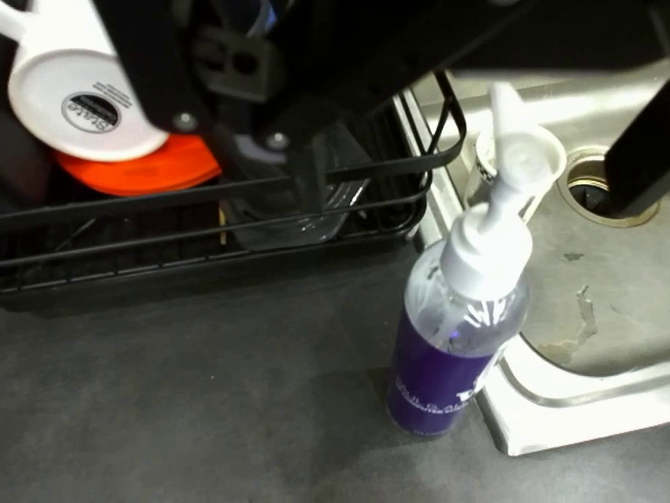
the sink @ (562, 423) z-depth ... 12.4 in
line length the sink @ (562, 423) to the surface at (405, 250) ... 6.3 in
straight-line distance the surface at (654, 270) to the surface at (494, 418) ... 6.9 in
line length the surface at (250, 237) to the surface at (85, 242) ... 4.7 in
